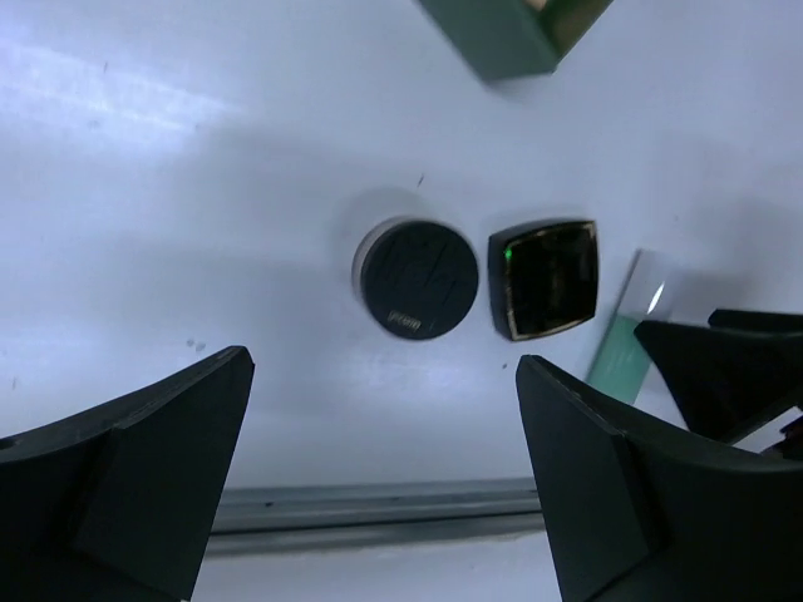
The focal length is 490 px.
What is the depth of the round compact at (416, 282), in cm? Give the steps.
Physical size ≈ 5.9 cm
Opposite edges: (378, 321), (462, 237)
Apparent size = √((462 - 378)² + (321 - 237)²) = 119 px
Depth = focal length × physical size / apparent size = 490 × 5.9 / 119 = 24.3 cm
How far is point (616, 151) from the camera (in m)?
0.29
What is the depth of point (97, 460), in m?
0.08
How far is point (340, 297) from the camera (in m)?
0.26
